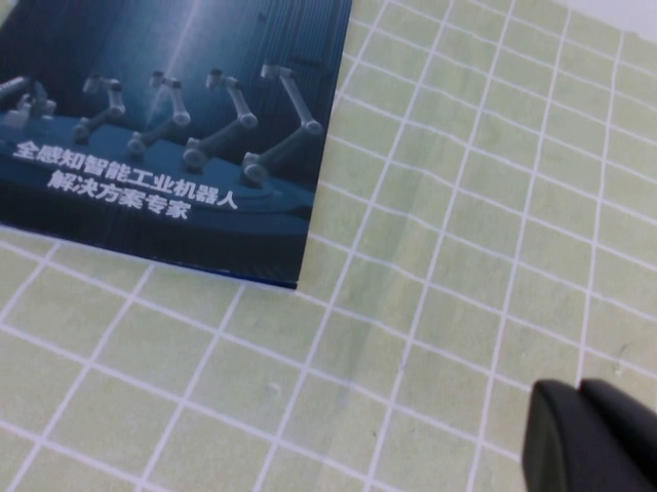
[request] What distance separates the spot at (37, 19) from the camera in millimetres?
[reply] The distance from the camera to the spot at (37, 19) is 397 mm.
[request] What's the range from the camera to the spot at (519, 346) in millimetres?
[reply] The scene depth at the spot at (519, 346) is 352 mm.
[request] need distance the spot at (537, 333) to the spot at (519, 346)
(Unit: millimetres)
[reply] The Euclidean distance from the spot at (537, 333) to the spot at (519, 346) measures 15 mm.
